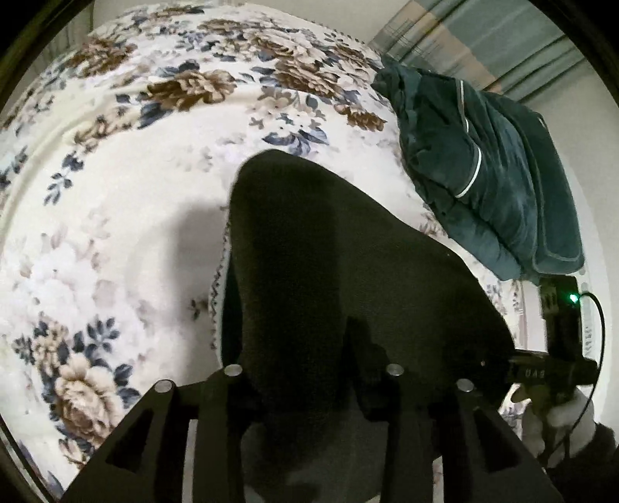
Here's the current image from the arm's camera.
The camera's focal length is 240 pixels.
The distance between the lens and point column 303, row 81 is 356 millimeters.
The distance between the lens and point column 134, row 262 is 182 millimeters.
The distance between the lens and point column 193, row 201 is 224 millimeters.
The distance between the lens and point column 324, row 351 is 99 millimeters.
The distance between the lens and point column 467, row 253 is 447 millimeters.
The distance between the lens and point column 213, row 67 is 277 millimeters.
